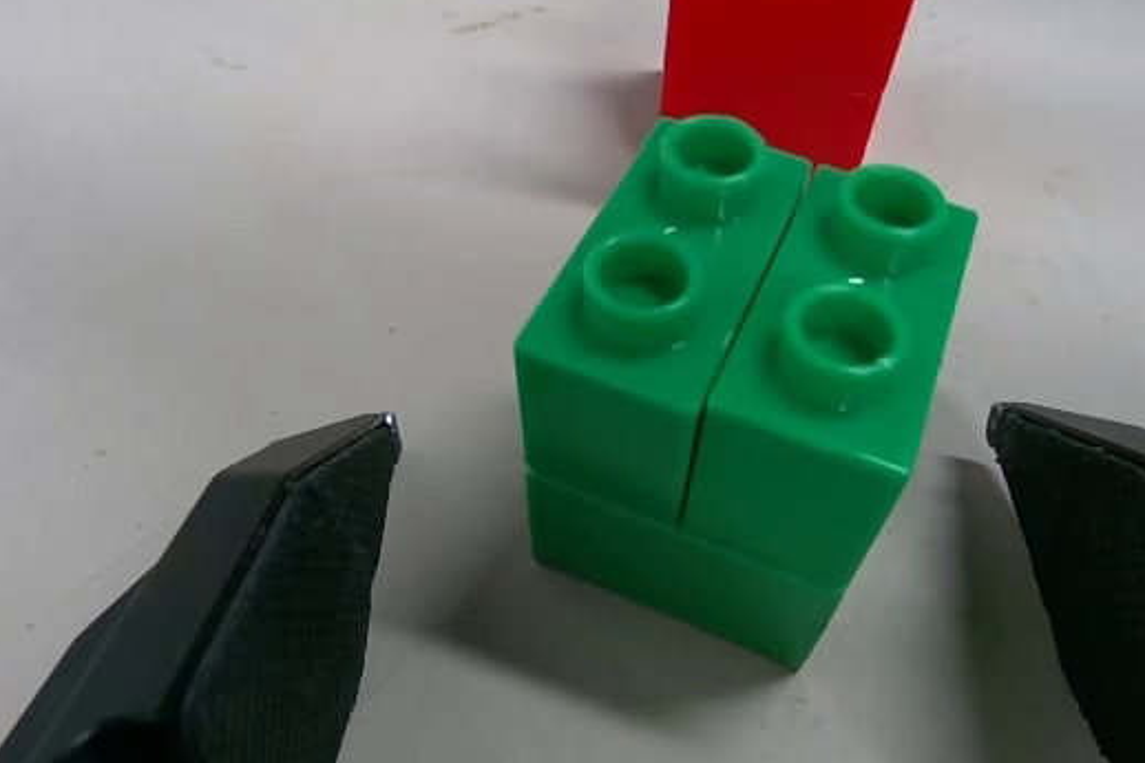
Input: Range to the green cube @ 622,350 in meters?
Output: 0.069
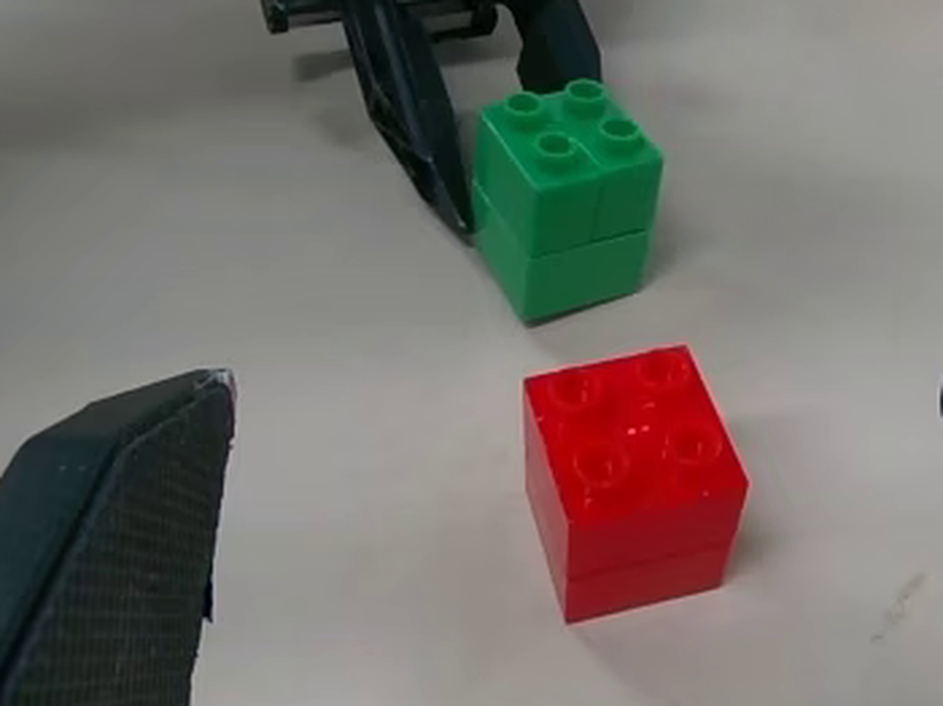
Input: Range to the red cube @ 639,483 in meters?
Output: 0.176
